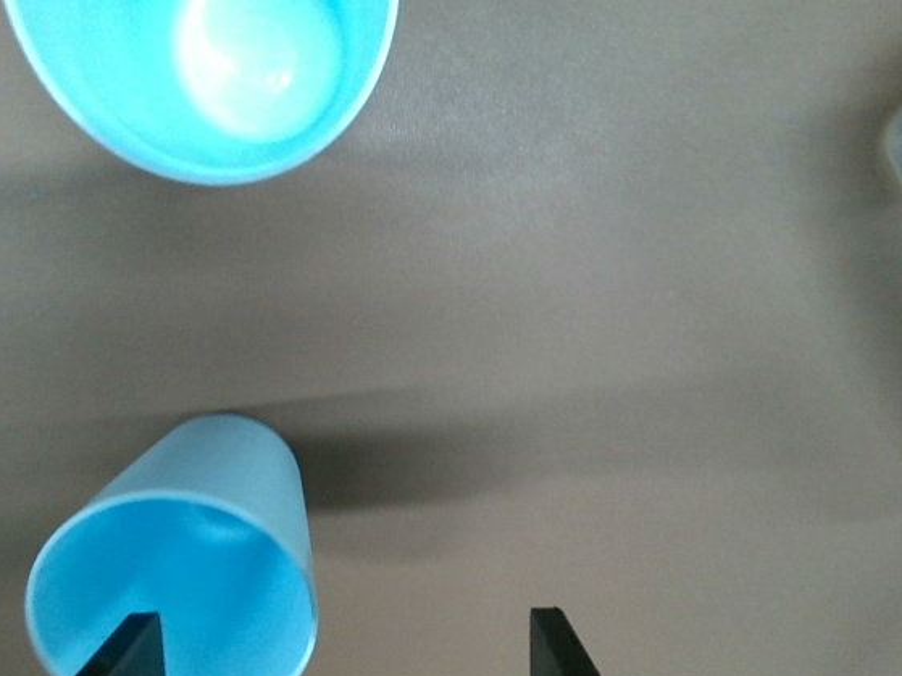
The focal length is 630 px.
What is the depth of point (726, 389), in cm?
24.3
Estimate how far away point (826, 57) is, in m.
0.21
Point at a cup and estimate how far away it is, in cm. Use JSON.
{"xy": [212, 92], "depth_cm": 20.0}
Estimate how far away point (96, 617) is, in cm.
18.3
